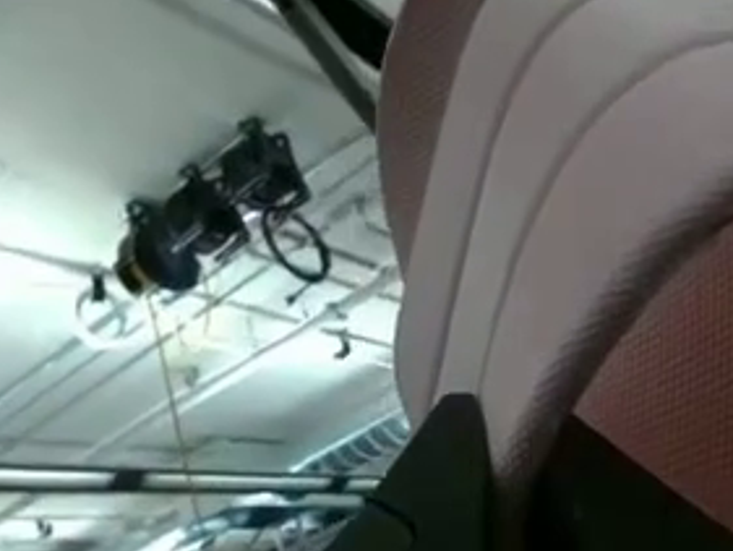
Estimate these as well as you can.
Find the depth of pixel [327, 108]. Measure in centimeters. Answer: 289.9cm
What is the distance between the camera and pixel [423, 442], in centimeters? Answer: 8.8cm
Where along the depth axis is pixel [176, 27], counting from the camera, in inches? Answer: 95.9in
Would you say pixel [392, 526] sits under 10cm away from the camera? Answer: yes
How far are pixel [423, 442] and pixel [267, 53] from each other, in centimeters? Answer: 264.6cm
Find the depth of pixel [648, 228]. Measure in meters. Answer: 0.080m
